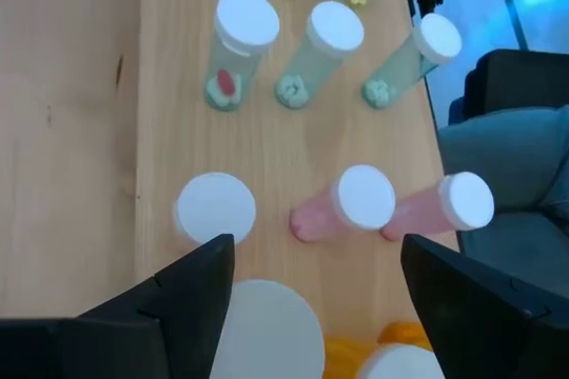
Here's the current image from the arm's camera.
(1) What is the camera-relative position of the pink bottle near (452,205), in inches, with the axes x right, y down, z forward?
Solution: (2.9, 0.2, 6.0)
